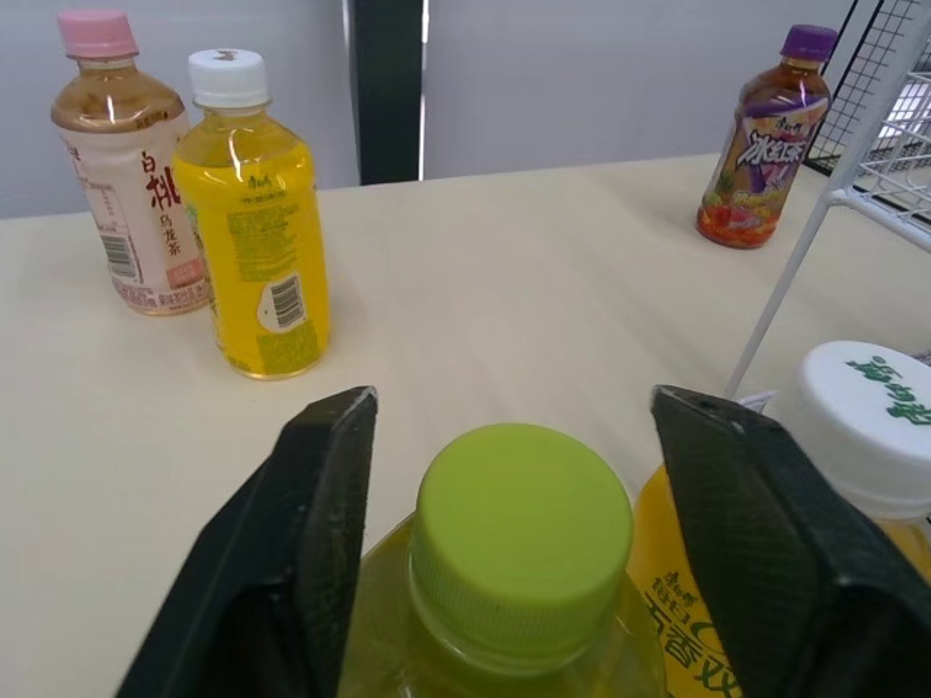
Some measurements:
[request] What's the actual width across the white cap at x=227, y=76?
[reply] approximately 2.8 cm
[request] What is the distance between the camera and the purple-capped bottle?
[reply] approximately 38.7 cm
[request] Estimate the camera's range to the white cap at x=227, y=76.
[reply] approximately 22.5 cm
